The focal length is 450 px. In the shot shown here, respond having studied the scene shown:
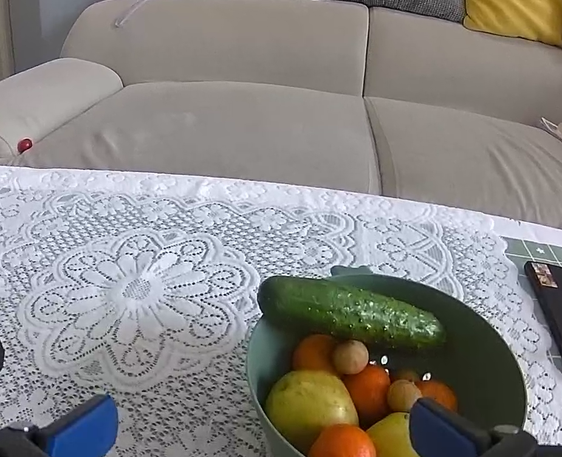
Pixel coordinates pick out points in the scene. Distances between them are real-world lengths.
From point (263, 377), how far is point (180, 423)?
83 mm

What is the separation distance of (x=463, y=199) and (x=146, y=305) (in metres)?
0.553

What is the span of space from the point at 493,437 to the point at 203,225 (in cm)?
51.9

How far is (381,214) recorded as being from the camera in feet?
2.102

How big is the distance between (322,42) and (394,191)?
709 millimetres

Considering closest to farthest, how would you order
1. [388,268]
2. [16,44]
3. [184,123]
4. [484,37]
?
[388,268]
[184,123]
[484,37]
[16,44]

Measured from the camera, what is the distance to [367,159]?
33.79 inches

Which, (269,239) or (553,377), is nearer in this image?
(553,377)

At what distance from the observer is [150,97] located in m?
1.098

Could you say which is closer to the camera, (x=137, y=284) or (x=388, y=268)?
(x=137, y=284)

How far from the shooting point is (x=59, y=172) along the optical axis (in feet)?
2.348

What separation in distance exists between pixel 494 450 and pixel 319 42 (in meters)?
1.348

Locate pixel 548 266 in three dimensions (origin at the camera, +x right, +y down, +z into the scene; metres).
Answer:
(0.359, 0.039, 0.534)

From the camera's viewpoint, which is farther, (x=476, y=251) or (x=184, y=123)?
(x=184, y=123)

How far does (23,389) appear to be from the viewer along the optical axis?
13.12 inches

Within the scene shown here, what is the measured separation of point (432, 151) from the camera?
2.912 feet

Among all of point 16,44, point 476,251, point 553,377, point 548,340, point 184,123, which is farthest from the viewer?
point 16,44

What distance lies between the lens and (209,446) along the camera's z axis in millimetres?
309

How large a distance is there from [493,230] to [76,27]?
1.399m

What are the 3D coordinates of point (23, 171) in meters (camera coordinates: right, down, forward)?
(-0.461, -0.117, 0.728)

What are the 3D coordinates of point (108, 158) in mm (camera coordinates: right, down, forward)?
(-313, -135, 791)

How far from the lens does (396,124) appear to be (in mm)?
1009

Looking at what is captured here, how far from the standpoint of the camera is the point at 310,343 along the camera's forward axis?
1.125 feet
